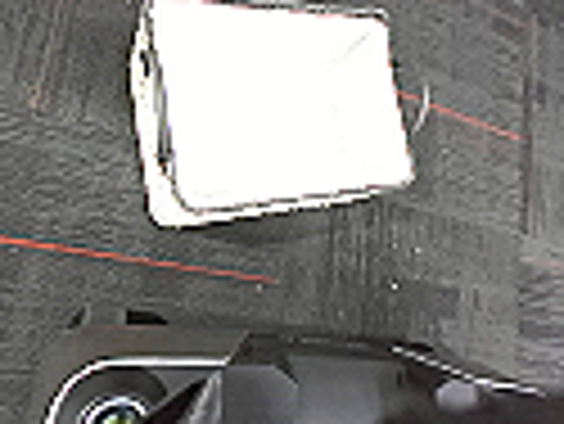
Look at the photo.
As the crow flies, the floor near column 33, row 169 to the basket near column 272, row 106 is 359 mm.
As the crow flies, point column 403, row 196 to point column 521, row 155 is 413 mm.
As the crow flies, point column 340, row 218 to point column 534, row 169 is 620 mm.
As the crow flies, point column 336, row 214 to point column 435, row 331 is 339 mm.
